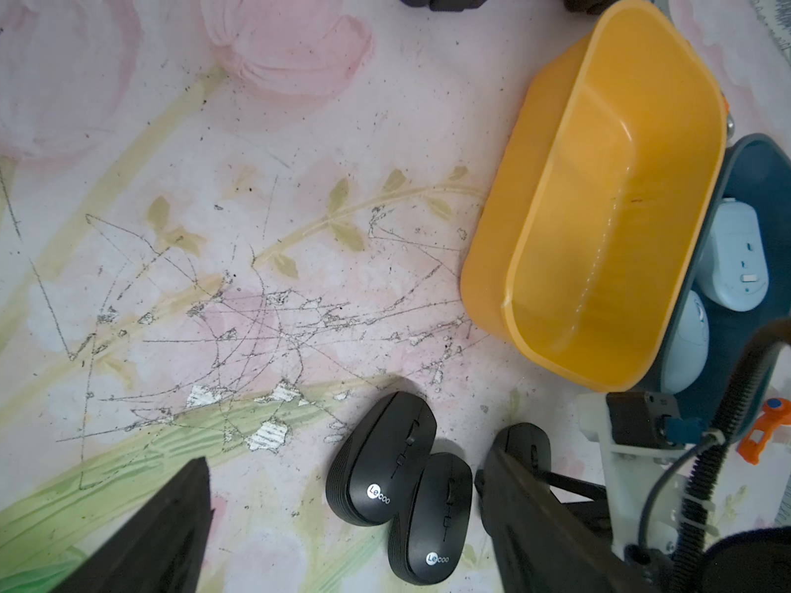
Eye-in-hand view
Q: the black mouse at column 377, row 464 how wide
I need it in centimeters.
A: 5.9 cm.
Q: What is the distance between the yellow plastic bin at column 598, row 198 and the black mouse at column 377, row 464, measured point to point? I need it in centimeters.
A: 29.9 cm.
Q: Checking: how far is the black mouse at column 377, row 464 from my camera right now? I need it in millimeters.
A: 229 mm.
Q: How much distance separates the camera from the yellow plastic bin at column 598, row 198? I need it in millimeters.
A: 311 mm.
